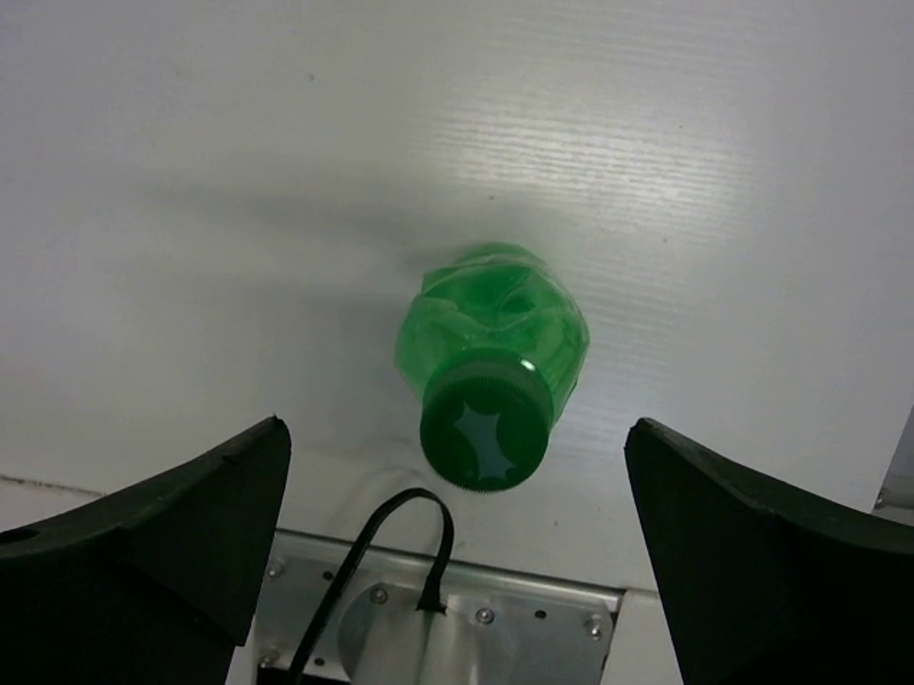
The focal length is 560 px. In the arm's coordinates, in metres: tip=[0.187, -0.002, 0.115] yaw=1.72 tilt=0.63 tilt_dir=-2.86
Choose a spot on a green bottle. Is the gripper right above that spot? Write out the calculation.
Green bottle: pixel (493, 343)
Where the gripper would land: (456, 431)
Error right in the image ≈ 0.010 m
Error up in the image ≈ 0.024 m
Image right, in the arm's axes = (cos(yaw), sin(yaw)) = (cos(1.72), sin(1.72)) = (-0.149, 0.989)
Image up, in the arm's axes = (-sin(yaw), cos(yaw)) = (-0.989, -0.149)
Move = error right × image right + error up × image up = 0.010 × (-0.149, 0.989) + 0.024 × (-0.989, -0.149) = (-0.025, 0.006) m
New position = tip + move = (0.187, -0.002) + (-0.025, 0.006) = (0.162, 0.004) m
Length of the move = √((-0.025)² + 0.006²) = 0.026 m
Lined up (within 0.02 m)? 0.026 ≥ 0.02, so no
